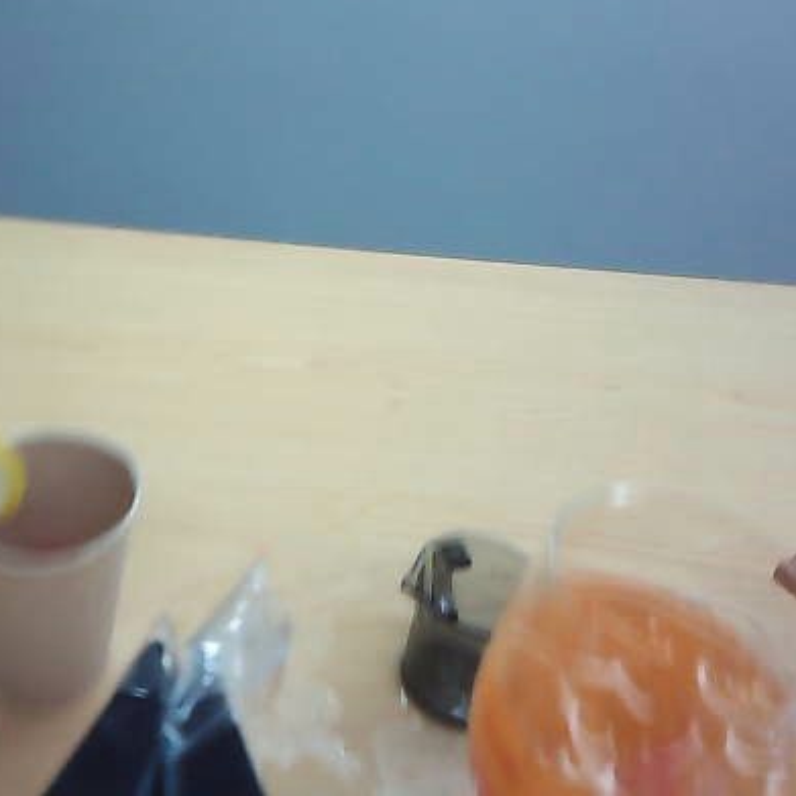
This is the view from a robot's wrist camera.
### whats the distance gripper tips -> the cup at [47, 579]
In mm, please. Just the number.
258

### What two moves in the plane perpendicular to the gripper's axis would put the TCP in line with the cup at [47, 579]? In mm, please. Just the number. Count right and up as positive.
(-71, -169)

